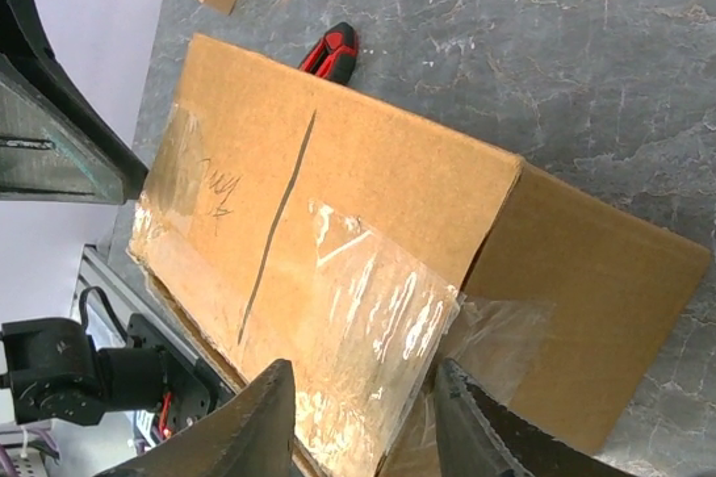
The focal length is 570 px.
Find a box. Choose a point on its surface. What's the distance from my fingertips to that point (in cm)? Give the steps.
Where the fingertips would meet: at (364, 369), depth ≈ 15.0 cm
Box: at (363, 247), depth ≈ 16.6 cm
Ahead = object depth - fingertip depth = 16.6 - 15.0 = 1.6 cm
Right of the fingertips ≈ 0.0 cm
Down from the fingertips ≈ -3.4 cm
Total distance = sqrt(ahead^2 + right^2 + down^2) = sqrt(1.6^2 + 0.0^2 + (-3.4)^2) = 3.8 cm
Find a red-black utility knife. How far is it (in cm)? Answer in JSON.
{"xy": [329, 63], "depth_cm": 40.9}
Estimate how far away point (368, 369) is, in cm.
16.1
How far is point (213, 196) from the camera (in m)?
0.230
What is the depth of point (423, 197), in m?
0.150
